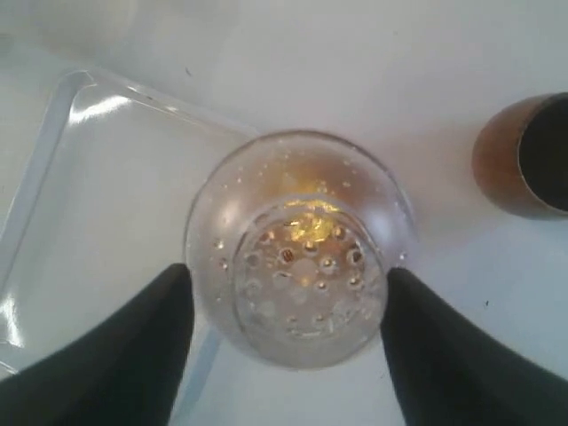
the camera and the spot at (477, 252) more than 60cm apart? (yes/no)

no

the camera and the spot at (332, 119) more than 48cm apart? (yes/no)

no

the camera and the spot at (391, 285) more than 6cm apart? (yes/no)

yes

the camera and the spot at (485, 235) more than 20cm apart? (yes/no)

yes

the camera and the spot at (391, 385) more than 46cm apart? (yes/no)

no

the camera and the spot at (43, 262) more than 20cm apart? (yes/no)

yes

